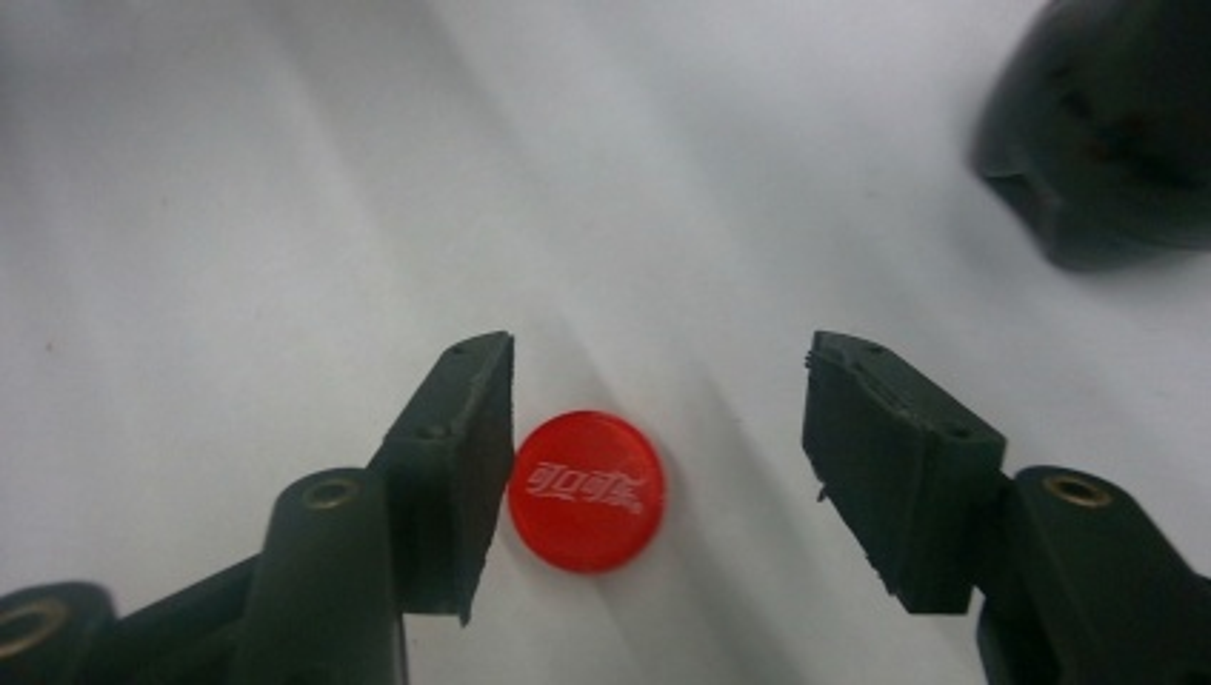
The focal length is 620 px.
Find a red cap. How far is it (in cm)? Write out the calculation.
Position in the image: (586, 489)
Edge pixels: (585, 412), (585, 572)
Apparent size = 572 - 412 = 160 px
Actual size ≈ 2.9 cm
Depth = focal length × actual size / apparent size = 620 × 2.9 / 160 = 11.2 cm
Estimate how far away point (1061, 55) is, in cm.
11.3
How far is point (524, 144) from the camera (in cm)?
14.8
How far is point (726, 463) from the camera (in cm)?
12.1
